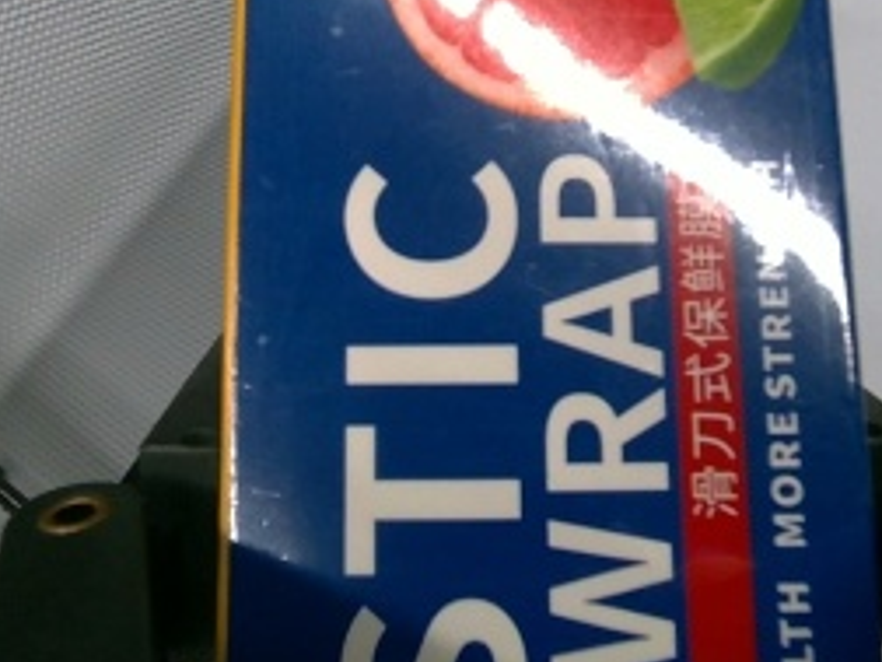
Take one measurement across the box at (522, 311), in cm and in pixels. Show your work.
Real span ≈ 5.8 cm
Edges: (225, 311), (852, 311)
Span in pixels = 852 - 225 = 627 px
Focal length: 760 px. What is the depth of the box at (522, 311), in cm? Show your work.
Distance from the camera = focal length × real span / span in pixels = 760 × 5.8 / 627 = 7.0 cm
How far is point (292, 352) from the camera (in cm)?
7.1
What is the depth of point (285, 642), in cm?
6.6
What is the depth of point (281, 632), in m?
0.067
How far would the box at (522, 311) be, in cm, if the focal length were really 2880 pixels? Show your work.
Distance from the camera = focal length × real span / span in pixels = 2880 × 5.8 / 627 = 26.6 cm
